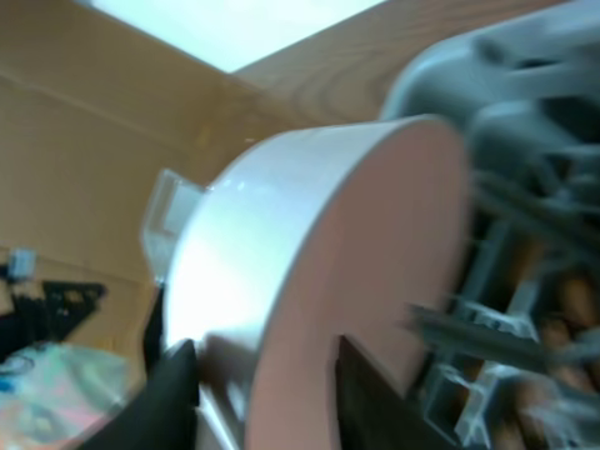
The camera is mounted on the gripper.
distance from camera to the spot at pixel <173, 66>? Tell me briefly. The camera is separated from the spot at pixel <173, 66> by 97.9 centimeters.
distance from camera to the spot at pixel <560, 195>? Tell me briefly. The camera is separated from the spot at pixel <560, 195> by 20.8 centimeters.
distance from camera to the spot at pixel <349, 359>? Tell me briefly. The camera is separated from the spot at pixel <349, 359> by 8.3 centimeters.
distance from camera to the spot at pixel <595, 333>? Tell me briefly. The camera is separated from the spot at pixel <595, 333> by 18.2 centimeters.
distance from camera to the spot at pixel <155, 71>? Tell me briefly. The camera is separated from the spot at pixel <155, 71> by 96.5 centimeters.
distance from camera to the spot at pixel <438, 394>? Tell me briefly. The camera is separated from the spot at pixel <438, 394> by 22.3 centimeters.
